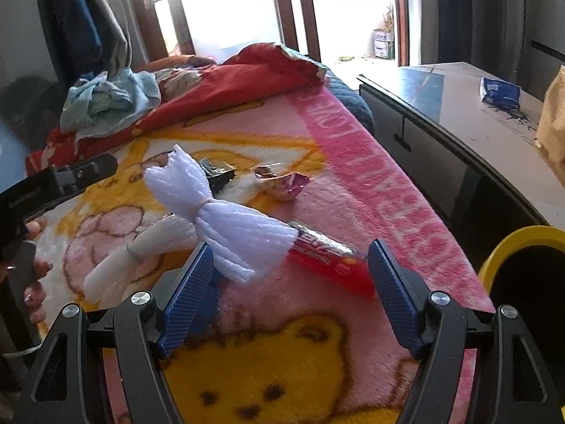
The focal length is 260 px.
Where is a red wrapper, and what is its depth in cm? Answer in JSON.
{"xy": [326, 256], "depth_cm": 19.0}
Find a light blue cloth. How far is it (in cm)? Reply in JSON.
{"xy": [99, 106], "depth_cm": 48.2}
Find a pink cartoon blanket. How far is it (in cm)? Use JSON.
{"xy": [300, 373], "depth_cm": 14.6}
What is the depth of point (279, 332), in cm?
17.3
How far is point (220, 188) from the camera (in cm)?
31.0
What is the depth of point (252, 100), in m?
0.51
